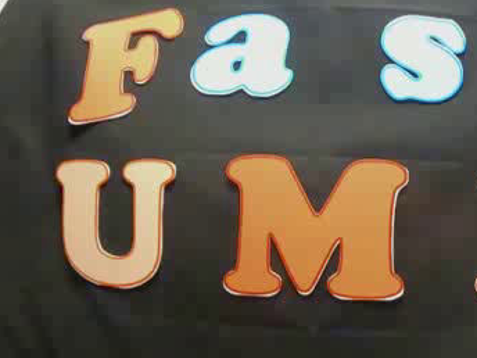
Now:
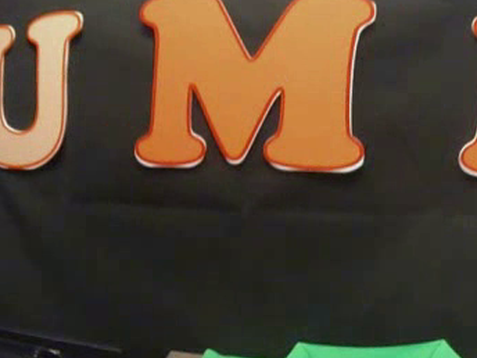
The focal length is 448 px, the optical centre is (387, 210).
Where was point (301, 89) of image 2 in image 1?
[355, 239]
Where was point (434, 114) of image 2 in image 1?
[455, 253]
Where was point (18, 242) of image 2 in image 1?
[105, 346]
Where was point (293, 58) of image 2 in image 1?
[348, 216]
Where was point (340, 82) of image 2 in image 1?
[384, 234]
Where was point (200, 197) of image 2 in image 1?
[276, 318]
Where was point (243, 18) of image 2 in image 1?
[309, 182]
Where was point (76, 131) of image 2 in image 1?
[170, 261]
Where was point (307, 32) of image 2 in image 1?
[358, 195]
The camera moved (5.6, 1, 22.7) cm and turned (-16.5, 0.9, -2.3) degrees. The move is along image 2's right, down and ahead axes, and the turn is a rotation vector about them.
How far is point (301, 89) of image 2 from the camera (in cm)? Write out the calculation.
Same point in image 1: (355, 239)
Lens distortion: too large to triangulate
Depth ≈ 64.1 cm
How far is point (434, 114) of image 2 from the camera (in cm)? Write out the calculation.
Same point in image 1: (455, 253)
Lens distortion: too large to triangulate
Depth ≈ 69.0 cm
